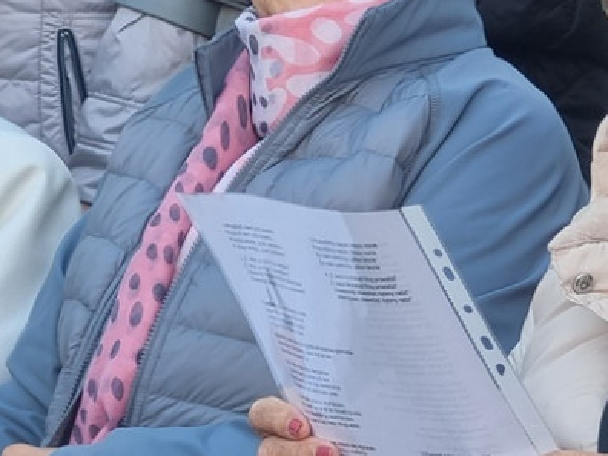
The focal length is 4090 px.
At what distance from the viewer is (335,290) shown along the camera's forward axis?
4298mm

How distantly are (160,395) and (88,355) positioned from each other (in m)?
0.30

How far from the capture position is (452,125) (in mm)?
5818

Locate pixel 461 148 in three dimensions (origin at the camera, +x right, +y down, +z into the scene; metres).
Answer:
(0.22, -0.11, 5.75)

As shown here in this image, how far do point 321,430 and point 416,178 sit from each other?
113 cm

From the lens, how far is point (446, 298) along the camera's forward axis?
4.08 metres

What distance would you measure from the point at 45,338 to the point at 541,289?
1.27 m

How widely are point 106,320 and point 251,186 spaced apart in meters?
0.33

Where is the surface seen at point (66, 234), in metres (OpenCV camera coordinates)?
(-0.39, 0.01, 6.76)

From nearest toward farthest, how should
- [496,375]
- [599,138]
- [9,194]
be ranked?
[496,375], [599,138], [9,194]

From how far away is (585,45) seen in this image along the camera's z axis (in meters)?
7.30

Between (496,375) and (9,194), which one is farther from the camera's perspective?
(9,194)

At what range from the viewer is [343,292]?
169 inches

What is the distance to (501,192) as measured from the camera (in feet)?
18.8

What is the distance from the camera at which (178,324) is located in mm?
5814

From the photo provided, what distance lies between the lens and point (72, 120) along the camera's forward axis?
7.59 meters

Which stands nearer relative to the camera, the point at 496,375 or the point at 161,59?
the point at 496,375

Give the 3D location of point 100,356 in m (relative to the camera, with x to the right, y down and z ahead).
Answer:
(-0.30, 0.19, 6.02)

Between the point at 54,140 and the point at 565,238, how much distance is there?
285 centimetres

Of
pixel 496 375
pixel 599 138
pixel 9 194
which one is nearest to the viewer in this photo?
pixel 496 375

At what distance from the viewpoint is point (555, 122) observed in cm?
598

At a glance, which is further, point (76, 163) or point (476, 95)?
point (76, 163)

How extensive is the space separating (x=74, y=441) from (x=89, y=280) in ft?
0.91
